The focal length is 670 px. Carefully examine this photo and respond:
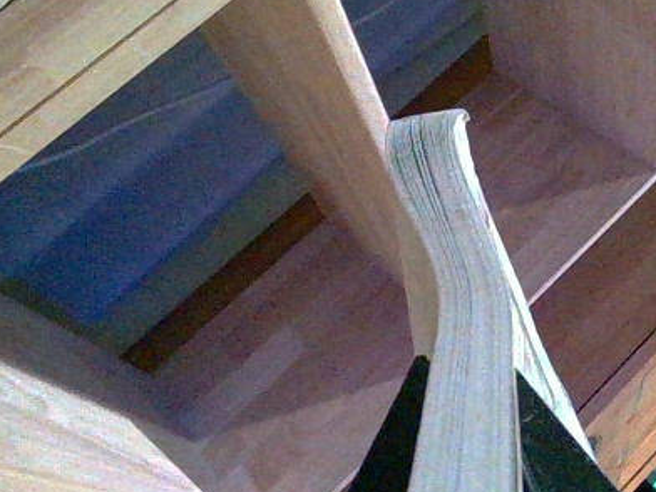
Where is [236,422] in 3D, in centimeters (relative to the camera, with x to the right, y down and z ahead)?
(-11.0, 21.6, 83.3)

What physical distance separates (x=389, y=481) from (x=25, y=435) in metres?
0.52

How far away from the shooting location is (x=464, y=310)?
91 millimetres

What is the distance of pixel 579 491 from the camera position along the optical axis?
0.07m

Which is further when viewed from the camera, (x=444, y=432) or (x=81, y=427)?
(x=81, y=427)

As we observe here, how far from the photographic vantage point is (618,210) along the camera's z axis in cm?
77.3

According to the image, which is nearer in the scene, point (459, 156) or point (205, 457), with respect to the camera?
point (459, 156)

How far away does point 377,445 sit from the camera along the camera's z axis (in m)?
0.08

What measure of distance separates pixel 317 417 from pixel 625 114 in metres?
0.51

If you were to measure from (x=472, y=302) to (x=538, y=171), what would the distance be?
79.1 centimetres

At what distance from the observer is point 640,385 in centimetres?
87.9

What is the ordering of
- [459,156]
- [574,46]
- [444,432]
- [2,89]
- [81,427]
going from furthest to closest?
[574,46], [81,427], [2,89], [459,156], [444,432]

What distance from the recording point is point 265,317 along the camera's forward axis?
0.89m

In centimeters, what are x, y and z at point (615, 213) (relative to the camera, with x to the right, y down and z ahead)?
(34.6, -3.9, 77.3)

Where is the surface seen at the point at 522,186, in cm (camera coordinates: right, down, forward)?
(24.9, -7.6, 83.2)

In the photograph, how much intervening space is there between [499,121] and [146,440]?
0.59 metres

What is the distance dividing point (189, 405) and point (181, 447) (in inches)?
3.25

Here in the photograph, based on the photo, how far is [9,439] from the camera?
1.640ft

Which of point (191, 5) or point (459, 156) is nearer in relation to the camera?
point (459, 156)

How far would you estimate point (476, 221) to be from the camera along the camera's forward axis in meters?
0.11

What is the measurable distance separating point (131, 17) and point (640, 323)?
30.40 inches

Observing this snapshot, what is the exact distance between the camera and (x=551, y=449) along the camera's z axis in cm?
7.6

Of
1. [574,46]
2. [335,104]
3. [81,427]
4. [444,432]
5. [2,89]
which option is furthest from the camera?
[574,46]
